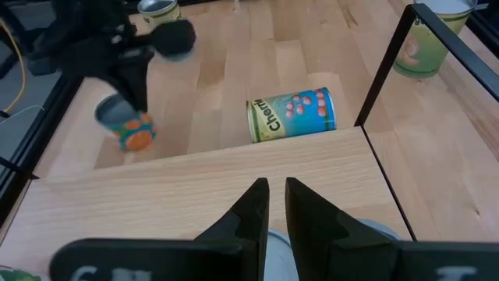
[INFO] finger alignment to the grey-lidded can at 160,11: 16.3 centimeters to the left, then 11.9 centimeters up
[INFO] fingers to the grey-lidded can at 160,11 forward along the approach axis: 36.6 centimeters
